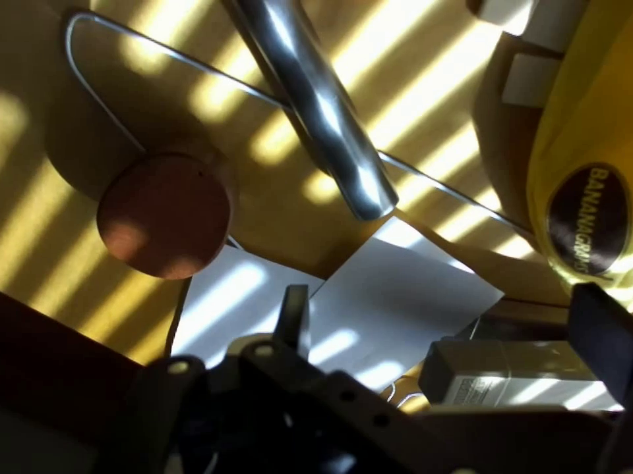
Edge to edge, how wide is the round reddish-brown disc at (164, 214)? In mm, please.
51
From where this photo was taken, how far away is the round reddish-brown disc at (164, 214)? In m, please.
0.204
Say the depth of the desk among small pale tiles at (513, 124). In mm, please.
203
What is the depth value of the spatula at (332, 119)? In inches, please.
7.4
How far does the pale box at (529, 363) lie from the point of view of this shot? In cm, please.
23.0
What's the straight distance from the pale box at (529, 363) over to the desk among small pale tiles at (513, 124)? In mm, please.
112
